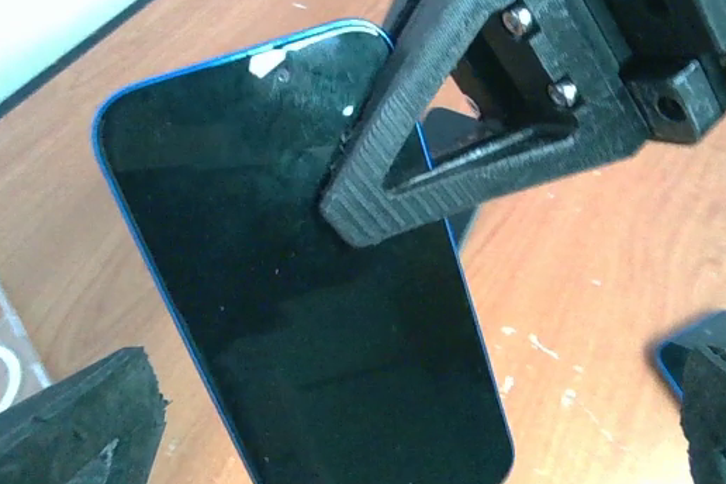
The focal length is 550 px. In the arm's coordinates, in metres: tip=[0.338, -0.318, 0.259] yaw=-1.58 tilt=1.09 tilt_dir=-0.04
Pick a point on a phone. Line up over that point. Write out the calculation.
Phone: at (338, 353)
Going straight down, the gripper lands at: (404, 463)
Offset right in the picture ≈ -0.018 m
Offset up in the picture ≈ 0.021 m
Picture right, in the arm's axes = (cos(yaw), sin(yaw)) = (cos(-1.58), sin(-1.58)) = (-0.009, -1.000)
Picture up, in the arm's axes = (-sin(yaw), cos(yaw)) = (1.000, -0.009)
Move = offset right * picture right + offset up * picture up = -0.018 * (-0.009, -1.000) + 0.021 * (1.000, -0.009) = (0.021, 0.018) m
Goal = tip + move = (0.338, -0.318) + (0.021, 0.018) = (0.359, -0.300) m
Length of the move = sqrt(0.021^2 + 0.018^2) = 0.028 m
Lined up before moving (within 0.02 m)? 0.028 >= 0.02, so no
